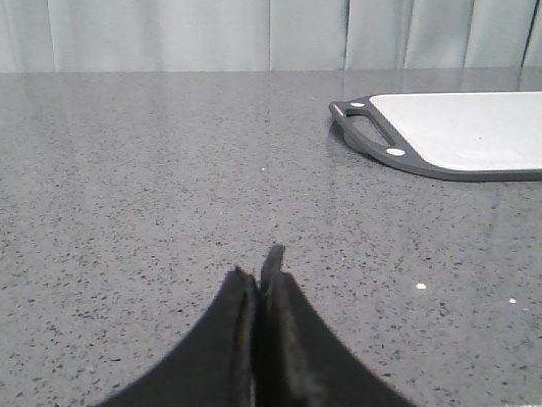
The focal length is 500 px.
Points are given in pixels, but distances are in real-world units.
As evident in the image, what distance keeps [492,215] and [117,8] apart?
1.934 ft

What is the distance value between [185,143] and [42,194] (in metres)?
0.140

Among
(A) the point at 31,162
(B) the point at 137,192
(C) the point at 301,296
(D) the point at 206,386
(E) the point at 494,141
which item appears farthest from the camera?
(E) the point at 494,141

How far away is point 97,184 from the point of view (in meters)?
0.375

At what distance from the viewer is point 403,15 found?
73.7cm

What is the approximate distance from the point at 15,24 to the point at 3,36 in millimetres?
25

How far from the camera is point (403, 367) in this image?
21.0 cm

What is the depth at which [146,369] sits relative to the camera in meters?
0.207

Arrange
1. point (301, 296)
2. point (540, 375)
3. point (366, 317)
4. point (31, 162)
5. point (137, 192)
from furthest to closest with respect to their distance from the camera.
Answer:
point (31, 162) → point (137, 192) → point (366, 317) → point (540, 375) → point (301, 296)

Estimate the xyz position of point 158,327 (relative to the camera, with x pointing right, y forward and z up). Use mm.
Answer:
(-52, 230, -57)

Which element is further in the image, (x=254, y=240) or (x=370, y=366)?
(x=254, y=240)

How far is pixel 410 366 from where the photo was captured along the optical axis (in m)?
0.210

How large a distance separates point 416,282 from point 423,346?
49 millimetres

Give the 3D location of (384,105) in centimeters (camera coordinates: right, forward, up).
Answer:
(12.4, 54.8, 10.7)

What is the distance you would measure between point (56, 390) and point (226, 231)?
13.8cm

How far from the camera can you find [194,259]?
0.281 meters

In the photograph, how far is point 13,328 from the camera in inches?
9.03

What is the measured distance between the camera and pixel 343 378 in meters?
0.072

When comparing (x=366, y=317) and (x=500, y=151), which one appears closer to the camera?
(x=366, y=317)

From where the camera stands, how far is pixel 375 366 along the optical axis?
0.210 meters

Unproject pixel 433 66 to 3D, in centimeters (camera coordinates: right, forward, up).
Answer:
(25.2, 77.9, 21.2)

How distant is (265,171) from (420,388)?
0.749 feet
